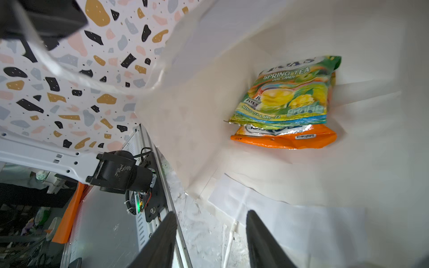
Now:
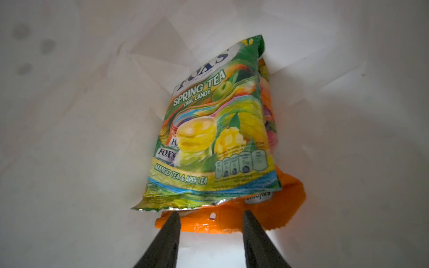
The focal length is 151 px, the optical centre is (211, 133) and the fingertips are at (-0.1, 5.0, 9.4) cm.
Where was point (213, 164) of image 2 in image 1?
[285, 111]
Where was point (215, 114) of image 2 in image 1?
[294, 89]
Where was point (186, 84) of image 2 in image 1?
[275, 69]
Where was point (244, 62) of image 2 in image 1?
[325, 66]
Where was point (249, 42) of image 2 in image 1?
[330, 58]
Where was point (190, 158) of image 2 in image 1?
[268, 107]
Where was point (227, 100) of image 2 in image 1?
[306, 83]
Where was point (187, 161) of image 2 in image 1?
[265, 109]
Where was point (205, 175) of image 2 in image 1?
[278, 115]
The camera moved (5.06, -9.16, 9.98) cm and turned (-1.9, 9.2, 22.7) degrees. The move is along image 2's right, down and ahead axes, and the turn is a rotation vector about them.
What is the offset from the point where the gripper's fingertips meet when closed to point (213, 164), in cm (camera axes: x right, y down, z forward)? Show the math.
Match in image 1: (285, 111)
Lens distortion: small
Corrected for the turn = (285, 111) rotated by (1.9, -9.2, -22.7) degrees = (244, 86)
Shift in y = 86 - 164 = -78 px
Pixels from centre = 86 - 133 = -47 px
Depth = (focal length * move down - pixels from centre * move ahead) / shift = (151 * (-9.16) - (-47) * 9.98) / (-78) = (-1383.16 - (-469.06)) / (-78) = -914.1 / (-78) = 11.7 cm
Right of the camera = (x - centre x) * depth / focal length = (213 - 211) * 11.7 / 151 = 0.2 cm
Down from the camera = (y - centre y) * depth / focal length = (164 - 133) * 11.7 / 151 = 2.4 cm
From the fingertips = (right, down, depth) - fingertips = (0.2, 2.4, 11.7) - (-0.1, 5.0, 9.4) = (0.3, -2.6, 2.3) cm
Between the fingers? no
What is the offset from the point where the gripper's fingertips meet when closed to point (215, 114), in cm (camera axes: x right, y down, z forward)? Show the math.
Match in image 1: (294, 89)
Lens distortion: small
Corrected for the turn = (294, 89) rotated by (1.9, -9.2, -22.7) degrees = (244, 64)
Shift in y = 64 - 114 = -50 px
Pixels from centre = 64 - 133 = -69 px
Depth = (focal length * move down - pixels from centre * move ahead) / shift = (151 * (-9.16) - (-69) * 9.98) / (-50) = (-1383.16 - (-688.62)) / (-50) = -694.54 / (-50) = 13.9 cm
Right of the camera = (x - centre x) * depth / focal length = (215 - 211) * 13.9 / 151 = 0.4 cm
Down from the camera = (y - centre y) * depth / focal length = (114 - 133) * 13.9 / 151 = -1.7 cm
From the fingertips = (right, down, depth) - fingertips = (0.4, -1.7, 13.9) - (-0.1, 5.0, 9.4) = (0.5, -6.7, 4.5) cm
Between the fingers? no
